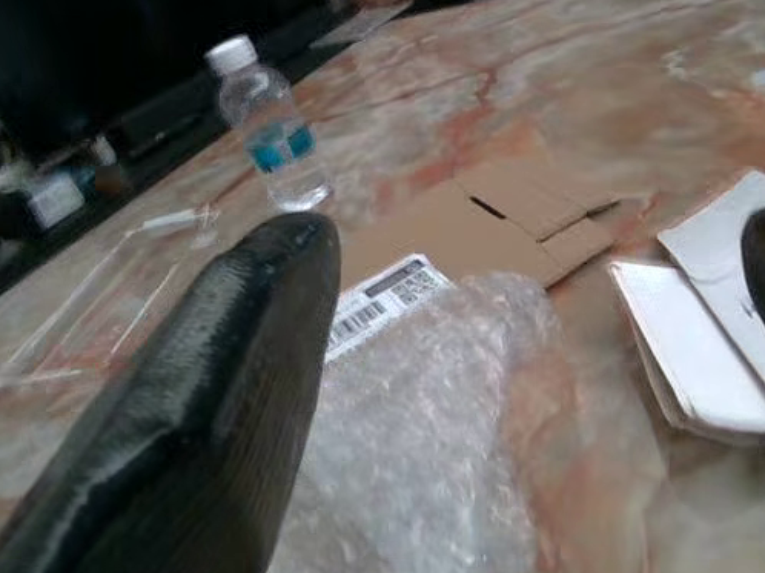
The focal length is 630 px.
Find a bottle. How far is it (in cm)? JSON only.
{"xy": [257, 105], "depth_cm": 45.4}
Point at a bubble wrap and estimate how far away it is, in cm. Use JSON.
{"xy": [407, 512], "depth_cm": 18.4}
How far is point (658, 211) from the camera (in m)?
0.35
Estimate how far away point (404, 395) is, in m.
0.21
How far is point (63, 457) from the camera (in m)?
0.06
